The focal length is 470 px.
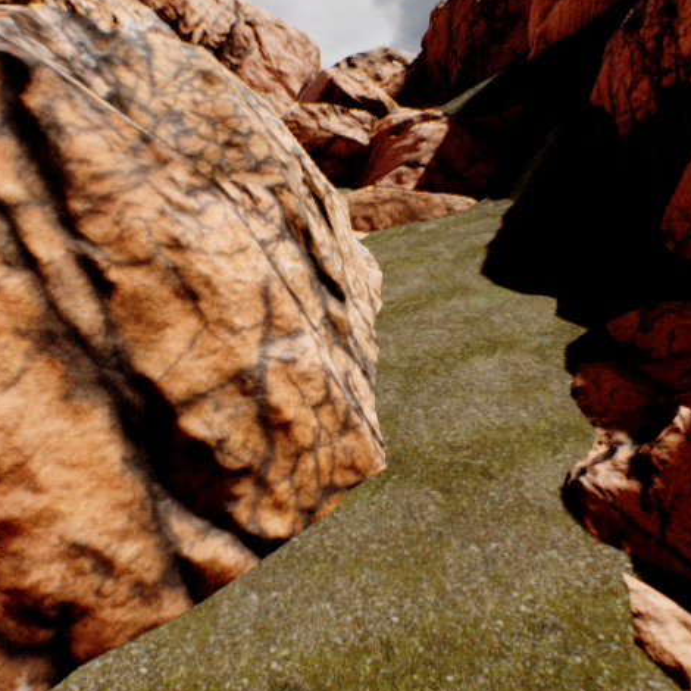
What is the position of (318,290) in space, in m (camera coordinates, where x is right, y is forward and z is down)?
(-0.49, 9.01, -1.02)

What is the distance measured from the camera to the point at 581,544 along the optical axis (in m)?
5.91

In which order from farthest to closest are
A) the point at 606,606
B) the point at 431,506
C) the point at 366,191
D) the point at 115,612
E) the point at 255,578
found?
the point at 366,191 > the point at 431,506 > the point at 255,578 > the point at 115,612 > the point at 606,606

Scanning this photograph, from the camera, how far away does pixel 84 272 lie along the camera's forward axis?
6.19 m

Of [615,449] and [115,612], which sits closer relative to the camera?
[115,612]

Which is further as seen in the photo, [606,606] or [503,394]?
[503,394]

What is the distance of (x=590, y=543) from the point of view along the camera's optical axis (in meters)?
5.91

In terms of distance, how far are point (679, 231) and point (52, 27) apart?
46.1ft

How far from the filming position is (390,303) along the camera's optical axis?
43.0ft

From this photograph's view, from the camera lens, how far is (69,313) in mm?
6010

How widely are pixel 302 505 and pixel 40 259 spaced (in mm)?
4709

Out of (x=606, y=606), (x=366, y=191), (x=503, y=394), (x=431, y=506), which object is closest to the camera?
(x=606, y=606)

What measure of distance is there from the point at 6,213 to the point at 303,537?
5678 millimetres

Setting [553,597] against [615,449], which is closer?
[553,597]

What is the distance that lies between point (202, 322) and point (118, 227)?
1.63 metres

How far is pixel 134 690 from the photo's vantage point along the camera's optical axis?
17.3ft

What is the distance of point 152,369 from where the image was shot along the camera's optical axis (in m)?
6.35

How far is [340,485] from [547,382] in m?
4.60

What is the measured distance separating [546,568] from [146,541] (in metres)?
5.09

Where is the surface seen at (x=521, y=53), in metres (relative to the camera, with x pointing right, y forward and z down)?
(15.33, 41.50, -25.19)

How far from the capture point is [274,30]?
7162 centimetres

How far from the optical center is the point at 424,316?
39.8 feet

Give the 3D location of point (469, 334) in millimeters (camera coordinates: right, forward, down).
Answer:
(2950, 10993, -239)
